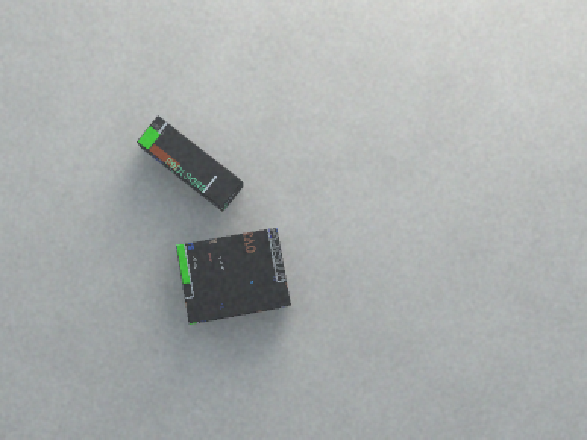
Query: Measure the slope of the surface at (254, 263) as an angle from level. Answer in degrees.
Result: About 0 degrees.
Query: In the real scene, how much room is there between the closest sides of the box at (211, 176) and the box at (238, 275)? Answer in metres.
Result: About 0.021 m.
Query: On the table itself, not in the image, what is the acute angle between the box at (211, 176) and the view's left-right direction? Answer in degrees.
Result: About 38 degrees.
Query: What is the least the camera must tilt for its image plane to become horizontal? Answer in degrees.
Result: About 6 degrees.
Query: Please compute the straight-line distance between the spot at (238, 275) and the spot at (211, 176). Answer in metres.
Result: About 0.076 m.
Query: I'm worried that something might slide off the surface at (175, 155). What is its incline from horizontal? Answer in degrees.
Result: About 0 degrees.
